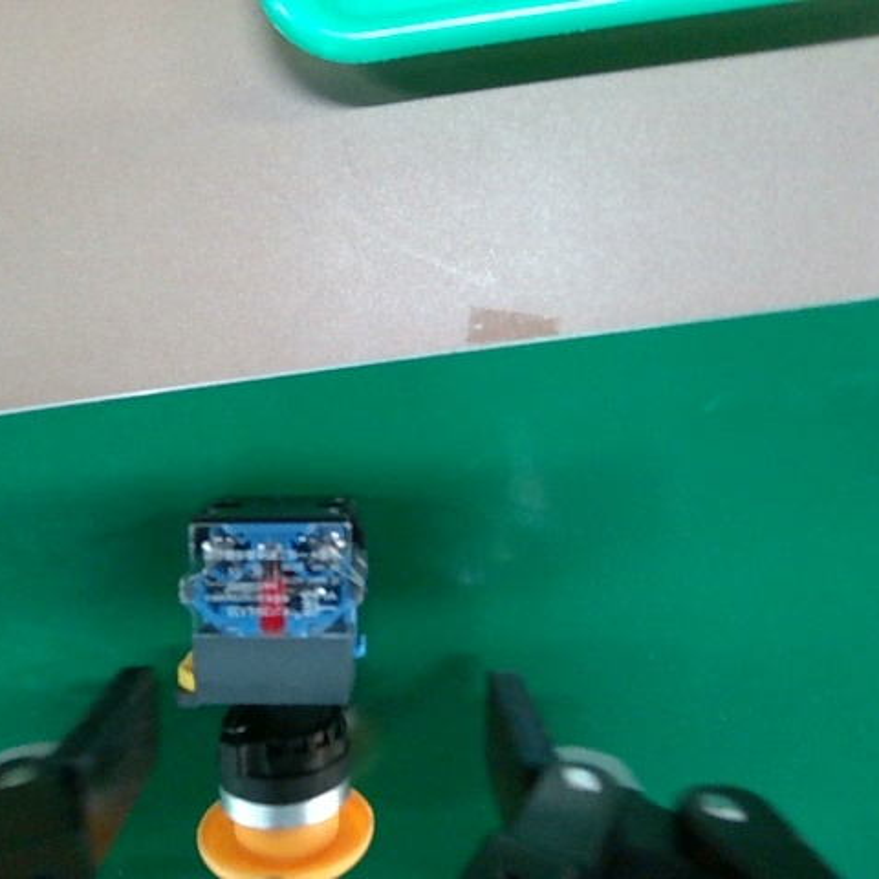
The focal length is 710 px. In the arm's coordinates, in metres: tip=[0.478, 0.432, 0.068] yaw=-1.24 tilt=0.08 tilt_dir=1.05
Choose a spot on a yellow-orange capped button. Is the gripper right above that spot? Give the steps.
Yellow-orange capped button: pixel (273, 616)
Where the gripper would land: (326, 700)
Offset right in the picture ≈ -0.008 m
Offset up in the picture ≈ 0.027 m
Picture right, in the arm's axes = (cos(yaw), sin(yaw)) = (cos(-1.24), sin(-1.24)) = (0.325, -0.946)
Picture up, in the arm's axes = (-sin(yaw), cos(yaw)) = (0.946, 0.325)
Move = offset right * picture right + offset up * picture up = -0.008 * (0.325, -0.946) + 0.027 * (0.946, 0.325) = (0.023, 0.016) m
Target = tip + move = (0.478, 0.432) + (0.023, 0.016) = (0.501, 0.448) m
Length of the move = sqrt(0.023^2 + 0.016^2) = 0.028 m
Lined up (within 0.02 m)? 0.028 >= 0.02, so no
